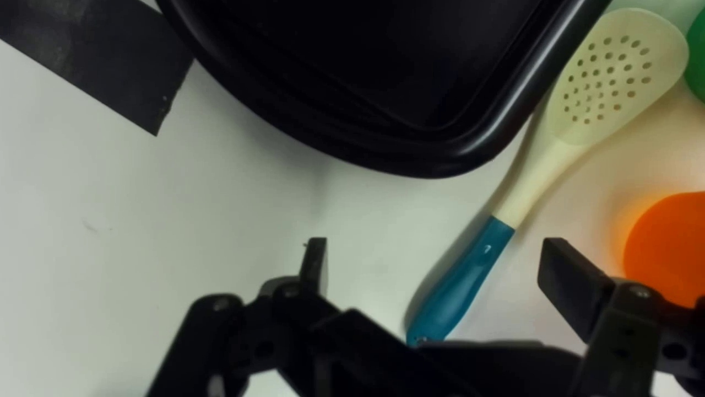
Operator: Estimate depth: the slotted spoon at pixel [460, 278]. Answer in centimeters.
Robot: 18.3 cm.
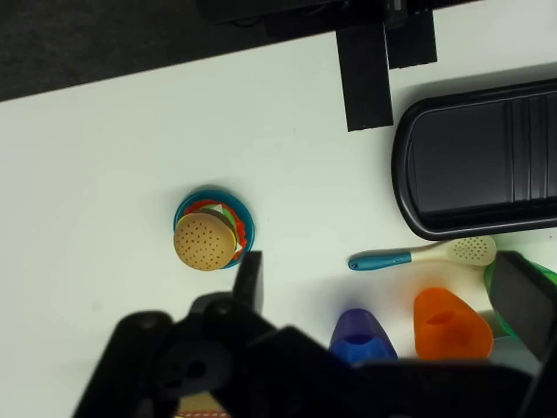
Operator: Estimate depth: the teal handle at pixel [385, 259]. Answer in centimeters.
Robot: 50.0 cm.
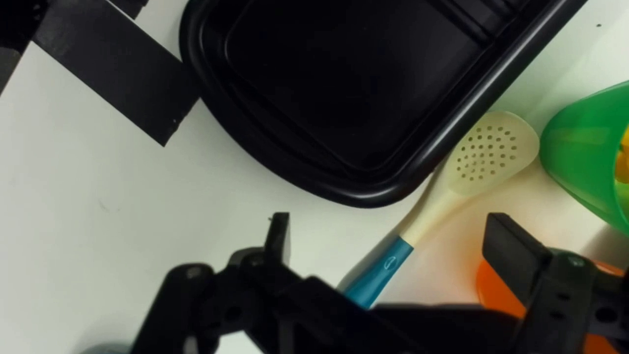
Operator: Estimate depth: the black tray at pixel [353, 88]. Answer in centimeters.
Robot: 20.8 cm.
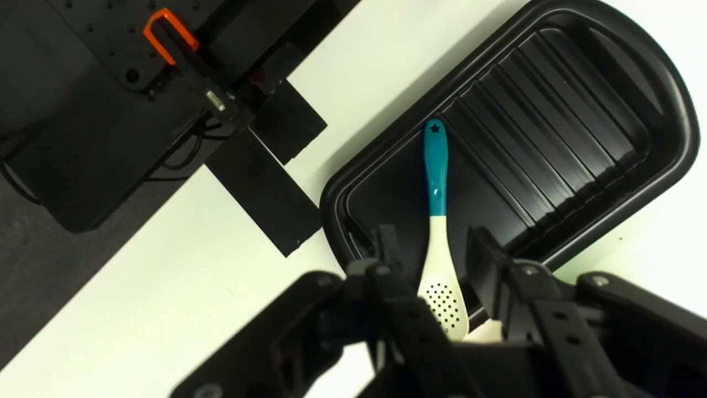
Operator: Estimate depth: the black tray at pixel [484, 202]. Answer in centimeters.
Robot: 31.1 cm.
